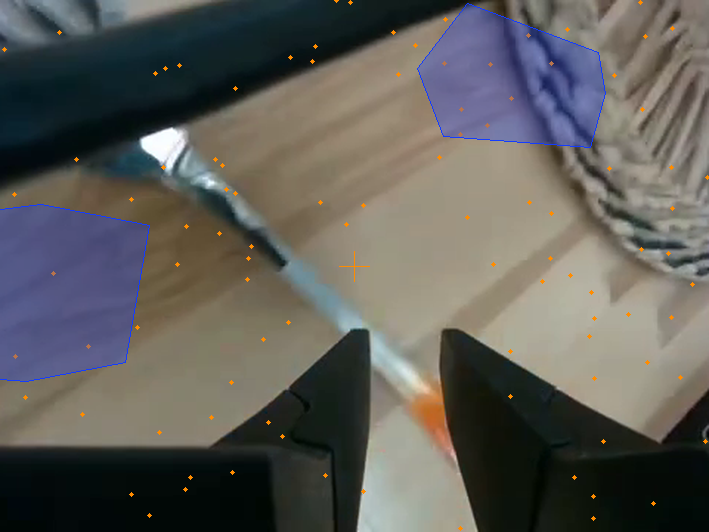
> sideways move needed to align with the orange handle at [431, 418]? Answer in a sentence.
Laterally, the orange handle at [431, 418] lies away from the gripper tips by 0.4 inches to the right.
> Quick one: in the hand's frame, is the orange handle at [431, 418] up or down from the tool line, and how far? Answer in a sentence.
Relative to where the jaws point in the wrist view, the orange handle at [431, 418] is 1.6 inches down.
